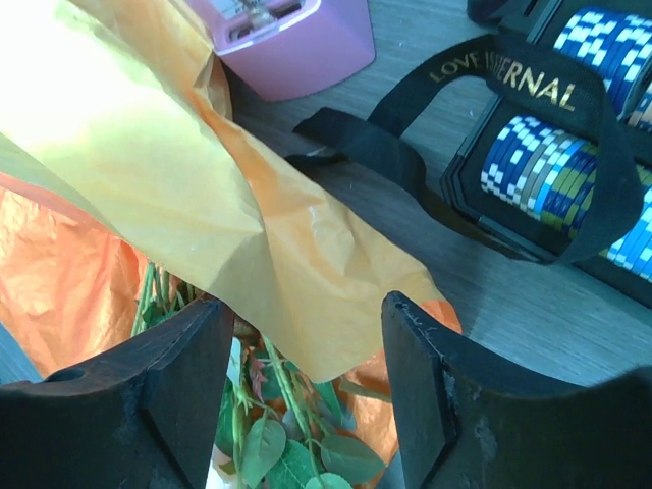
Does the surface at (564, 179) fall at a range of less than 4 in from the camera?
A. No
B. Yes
A. No
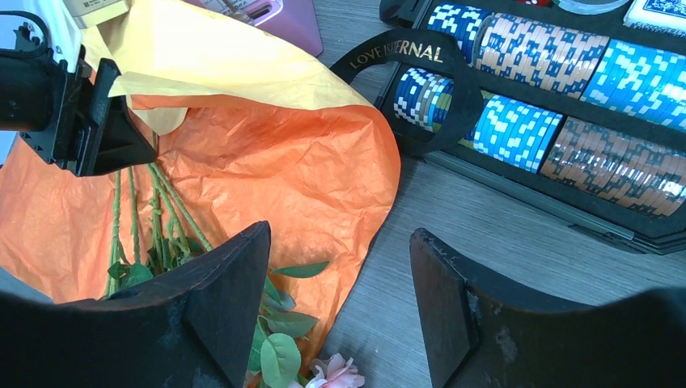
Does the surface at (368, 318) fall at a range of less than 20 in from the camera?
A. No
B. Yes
B. Yes
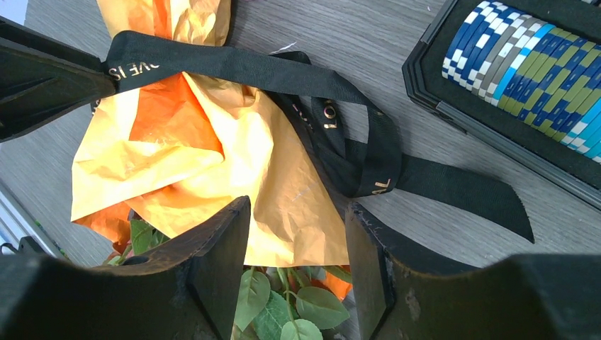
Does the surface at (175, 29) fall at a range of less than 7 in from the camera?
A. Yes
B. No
B. No
